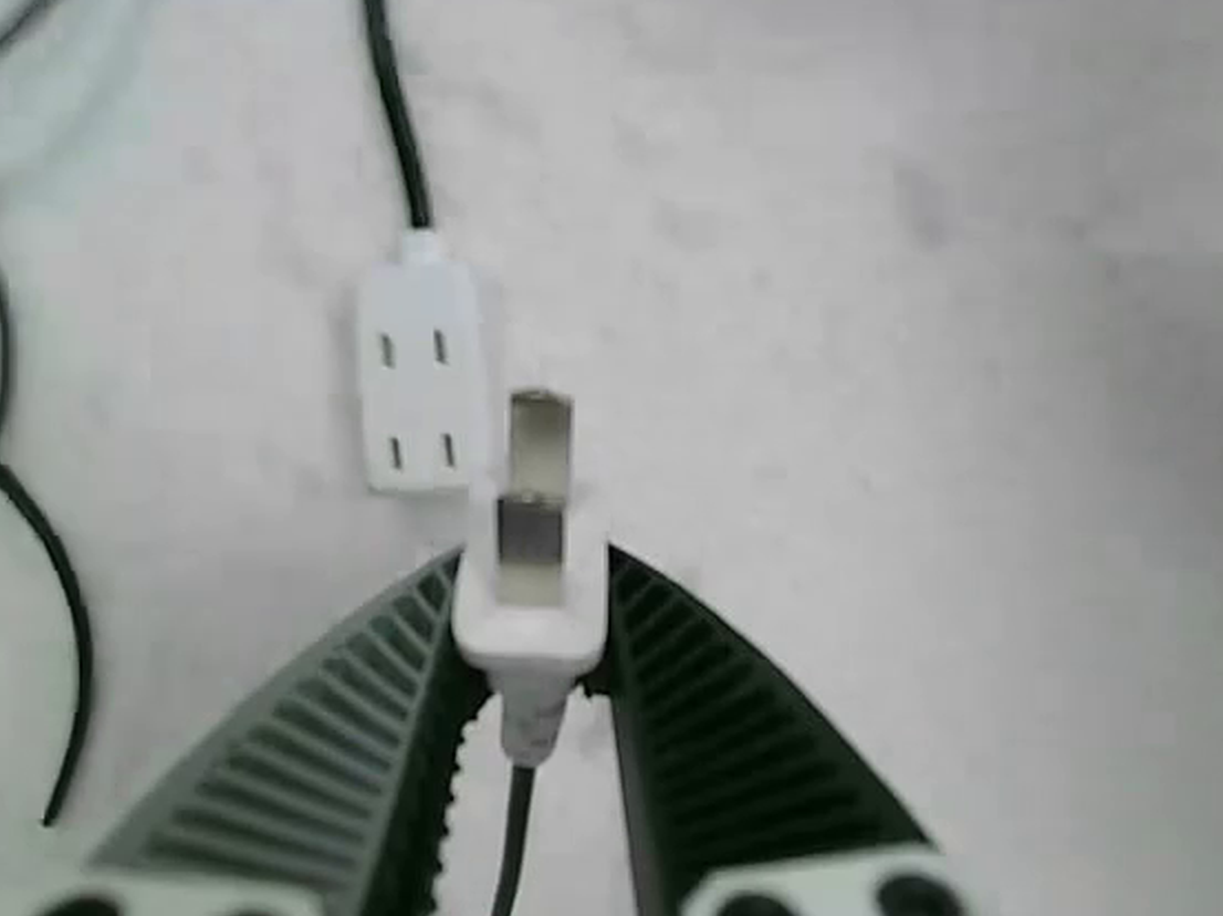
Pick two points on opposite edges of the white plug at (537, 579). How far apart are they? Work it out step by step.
True size ≈ 1.8 cm
Edge pixels: (456, 579), (607, 579)
Apparent size = 607 − 456 = 151 px
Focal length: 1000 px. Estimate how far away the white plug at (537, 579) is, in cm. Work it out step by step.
Depth = focal length × true size / apparent size = 1000 × 1.8 / 151 = 11.9 cm
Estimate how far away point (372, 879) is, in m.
0.080
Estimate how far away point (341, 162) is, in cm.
22.0
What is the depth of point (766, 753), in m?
0.094
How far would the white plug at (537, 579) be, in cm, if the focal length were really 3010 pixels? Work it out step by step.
Depth = focal length × true size / apparent size = 3010 × 1.8 / 151 = 35.9 cm
